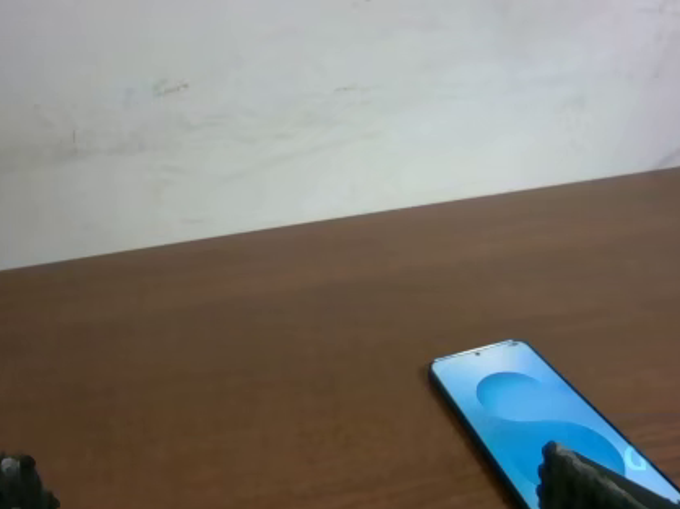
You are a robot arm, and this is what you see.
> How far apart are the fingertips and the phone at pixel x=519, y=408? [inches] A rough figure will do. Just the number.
11
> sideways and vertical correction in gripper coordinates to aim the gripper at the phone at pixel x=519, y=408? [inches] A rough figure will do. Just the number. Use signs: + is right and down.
[5, 5]
